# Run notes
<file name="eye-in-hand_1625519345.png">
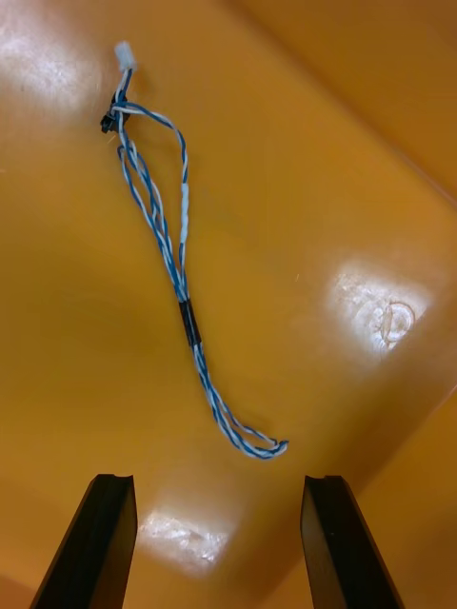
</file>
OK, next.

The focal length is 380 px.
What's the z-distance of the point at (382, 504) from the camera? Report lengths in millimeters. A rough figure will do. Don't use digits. one hundred seventy-seven millimetres
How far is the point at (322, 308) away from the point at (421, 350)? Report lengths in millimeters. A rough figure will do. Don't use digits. fifty-three millimetres
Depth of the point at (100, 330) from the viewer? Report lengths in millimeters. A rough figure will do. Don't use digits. one hundred fifty-nine millimetres
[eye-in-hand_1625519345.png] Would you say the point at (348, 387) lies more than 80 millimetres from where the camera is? yes
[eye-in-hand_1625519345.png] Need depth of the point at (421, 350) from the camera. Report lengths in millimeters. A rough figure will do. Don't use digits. one hundred seventy-three millimetres
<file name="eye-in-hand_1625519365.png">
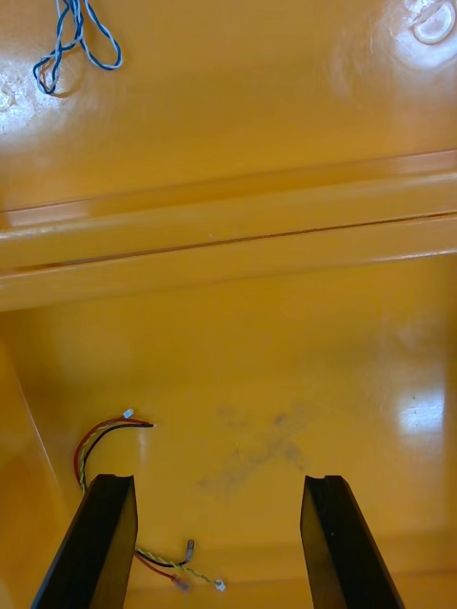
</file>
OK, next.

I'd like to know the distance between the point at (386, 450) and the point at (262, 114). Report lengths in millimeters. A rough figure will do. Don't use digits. two hundred twenty-one millimetres
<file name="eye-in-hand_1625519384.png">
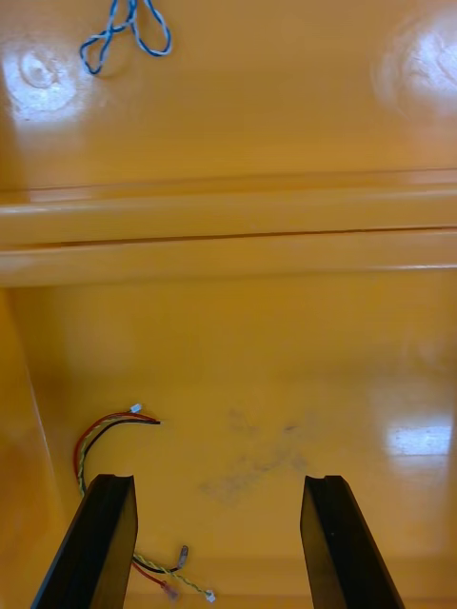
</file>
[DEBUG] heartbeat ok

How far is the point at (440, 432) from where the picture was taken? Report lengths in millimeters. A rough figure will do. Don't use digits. two hundred thirty-four millimetres
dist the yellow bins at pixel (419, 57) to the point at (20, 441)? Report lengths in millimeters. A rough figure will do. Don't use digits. two hundred ninety-five millimetres
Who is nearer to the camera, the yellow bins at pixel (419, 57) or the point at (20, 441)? the yellow bins at pixel (419, 57)
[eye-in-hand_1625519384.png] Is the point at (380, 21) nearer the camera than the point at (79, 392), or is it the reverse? the point at (380, 21)
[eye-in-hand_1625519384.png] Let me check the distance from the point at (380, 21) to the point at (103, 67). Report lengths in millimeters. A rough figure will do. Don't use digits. one hundred twenty-eight millimetres
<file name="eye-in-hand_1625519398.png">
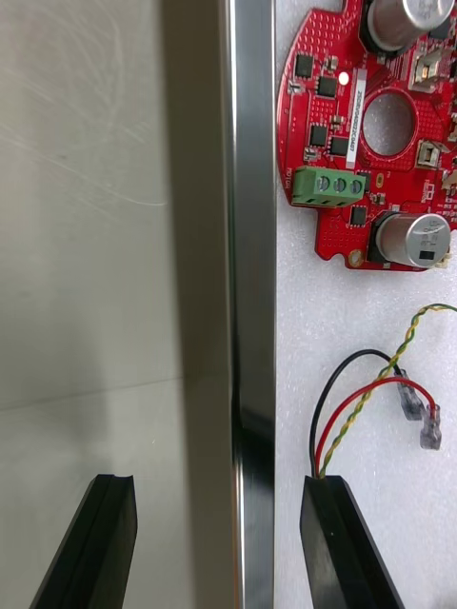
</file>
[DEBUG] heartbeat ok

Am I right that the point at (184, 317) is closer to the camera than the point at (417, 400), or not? yes
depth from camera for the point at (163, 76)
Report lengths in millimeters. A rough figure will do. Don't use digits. one hundred three millimetres
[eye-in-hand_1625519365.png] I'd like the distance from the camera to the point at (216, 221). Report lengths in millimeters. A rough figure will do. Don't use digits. one hundred thirty-six millimetres
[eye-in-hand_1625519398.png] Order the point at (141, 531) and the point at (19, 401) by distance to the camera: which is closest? the point at (19, 401)
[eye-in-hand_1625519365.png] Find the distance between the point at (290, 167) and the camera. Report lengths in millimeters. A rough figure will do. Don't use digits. one hundred eighty-nine millimetres
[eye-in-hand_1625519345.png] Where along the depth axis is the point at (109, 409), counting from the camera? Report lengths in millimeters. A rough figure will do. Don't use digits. one hundred sixty-seven millimetres
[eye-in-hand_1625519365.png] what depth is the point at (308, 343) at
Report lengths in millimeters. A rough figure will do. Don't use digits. two hundred twenty-three millimetres
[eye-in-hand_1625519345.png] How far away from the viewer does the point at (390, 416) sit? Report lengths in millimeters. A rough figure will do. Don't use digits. one hundred eighty millimetres
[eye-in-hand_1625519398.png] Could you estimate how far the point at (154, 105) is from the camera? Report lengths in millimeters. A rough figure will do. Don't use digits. one hundred four millimetres
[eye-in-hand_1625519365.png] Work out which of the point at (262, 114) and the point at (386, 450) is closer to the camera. the point at (262, 114)
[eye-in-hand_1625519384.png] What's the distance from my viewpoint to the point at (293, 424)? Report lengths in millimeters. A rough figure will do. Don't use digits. two hundred thirty-five millimetres
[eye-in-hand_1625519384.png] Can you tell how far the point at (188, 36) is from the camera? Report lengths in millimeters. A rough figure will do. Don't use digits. one hundred seventy millimetres
